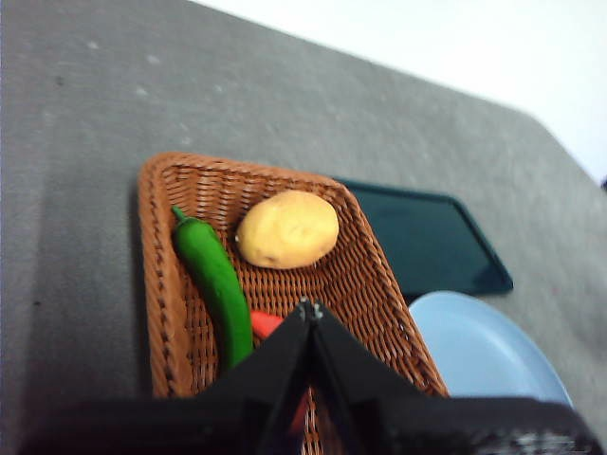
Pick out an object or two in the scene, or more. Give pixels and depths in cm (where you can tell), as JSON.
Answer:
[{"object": "long green chilli pepper", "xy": [213, 281], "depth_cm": 30.7}, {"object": "brown wicker basket", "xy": [161, 285], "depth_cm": 26.1}, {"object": "rounded yellow-brown potato", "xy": [286, 228], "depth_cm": 33.2}, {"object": "carrot", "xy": [266, 323]}]

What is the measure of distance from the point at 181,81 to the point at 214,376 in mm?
361

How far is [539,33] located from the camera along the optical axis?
874mm

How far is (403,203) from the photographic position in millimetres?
556

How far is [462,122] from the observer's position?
843mm

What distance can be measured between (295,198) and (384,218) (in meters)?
0.19

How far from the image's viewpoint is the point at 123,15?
1.787 ft

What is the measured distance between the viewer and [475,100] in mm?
973

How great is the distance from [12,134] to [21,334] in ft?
0.60

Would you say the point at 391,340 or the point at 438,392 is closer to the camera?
the point at 438,392

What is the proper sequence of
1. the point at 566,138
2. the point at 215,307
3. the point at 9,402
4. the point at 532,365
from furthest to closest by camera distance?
1. the point at 566,138
2. the point at 532,365
3. the point at 215,307
4. the point at 9,402

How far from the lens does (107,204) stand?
355 millimetres

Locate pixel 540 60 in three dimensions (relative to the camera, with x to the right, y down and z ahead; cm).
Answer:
(49.3, -36.1, 93.0)

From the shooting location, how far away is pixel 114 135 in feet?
1.34

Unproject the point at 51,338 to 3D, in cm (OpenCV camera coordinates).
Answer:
(-16.3, 7.0, 27.2)

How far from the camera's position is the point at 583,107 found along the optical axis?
3.493 feet

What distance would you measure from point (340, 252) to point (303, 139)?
210 mm
